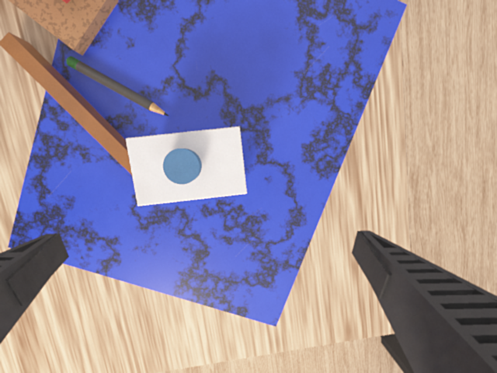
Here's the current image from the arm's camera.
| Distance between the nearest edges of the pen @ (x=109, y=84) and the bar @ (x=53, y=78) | 1.1 cm |
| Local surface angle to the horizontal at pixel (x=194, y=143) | 0° |
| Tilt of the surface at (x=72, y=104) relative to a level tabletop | 1° |
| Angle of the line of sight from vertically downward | 9° |
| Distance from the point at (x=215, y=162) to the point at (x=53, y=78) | 14.9 cm |
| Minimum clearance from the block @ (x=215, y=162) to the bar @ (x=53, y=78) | 0.7 cm |
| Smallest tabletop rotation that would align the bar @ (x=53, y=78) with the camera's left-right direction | 47° |
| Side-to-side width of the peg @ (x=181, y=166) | 2.1 cm |
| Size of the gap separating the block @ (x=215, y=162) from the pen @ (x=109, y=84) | 2.1 cm |
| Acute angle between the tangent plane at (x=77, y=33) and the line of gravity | 90° |
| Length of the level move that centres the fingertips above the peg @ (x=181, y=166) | 3.3 cm |
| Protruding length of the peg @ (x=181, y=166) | 1.0 cm |
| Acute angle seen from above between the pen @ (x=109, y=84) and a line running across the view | 29° |
